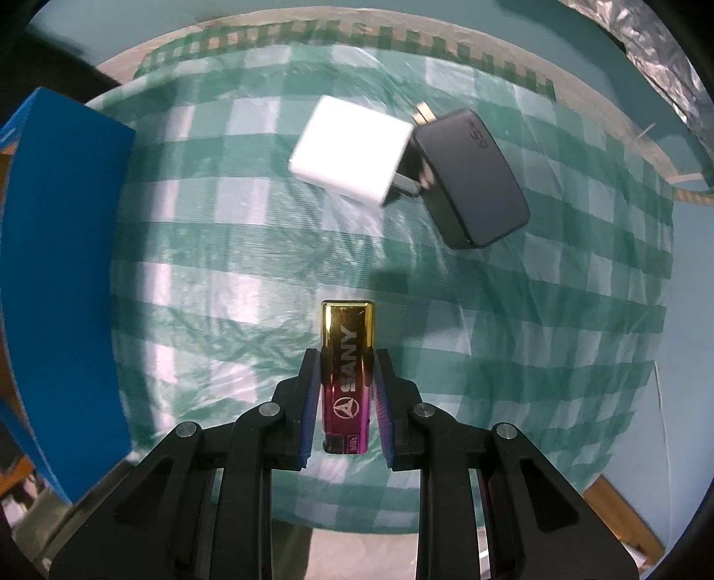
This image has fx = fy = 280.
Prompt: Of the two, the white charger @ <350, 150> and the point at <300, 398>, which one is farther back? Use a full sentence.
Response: Between the point at <300, 398> and the white charger @ <350, 150>, the one that lies farther from the camera is the white charger @ <350, 150>.

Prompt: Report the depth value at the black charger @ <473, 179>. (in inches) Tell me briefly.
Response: The black charger @ <473, 179> is at a depth of 4.4 in.

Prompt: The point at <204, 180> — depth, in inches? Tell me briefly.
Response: The point at <204, 180> is at a depth of 6.0 in.

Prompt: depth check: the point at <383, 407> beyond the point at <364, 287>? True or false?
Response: false

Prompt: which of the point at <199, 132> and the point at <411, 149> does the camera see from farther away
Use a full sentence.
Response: Of the point at <199, 132> and the point at <411, 149>, the one sitting further away is the point at <199, 132>.

